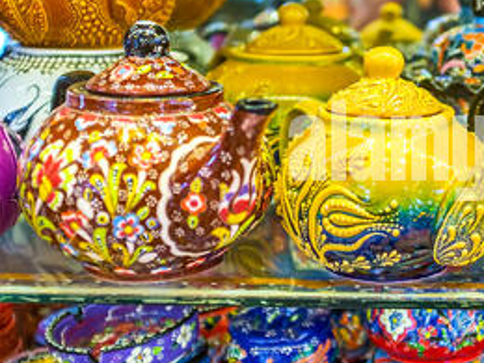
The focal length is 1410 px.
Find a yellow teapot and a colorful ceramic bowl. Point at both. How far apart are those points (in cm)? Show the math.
Yellow teapot: at (391, 179), depth ≈ 85.3 cm
Colorful ceramic bowl: at (121, 341), depth ≈ 96.9 cm
Offset across the image ≈ 21.6 cm
Depth offset = 96.9 - 85.3 = 11.6 cm
Distance = √(offset across the image² + depth offset²) = √(21.6² + 11.6²) = 24.5 cm
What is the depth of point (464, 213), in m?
0.853
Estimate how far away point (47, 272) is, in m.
0.919
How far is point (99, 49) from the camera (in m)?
1.014
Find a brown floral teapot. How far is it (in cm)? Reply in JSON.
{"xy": [147, 166], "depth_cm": 84.7}
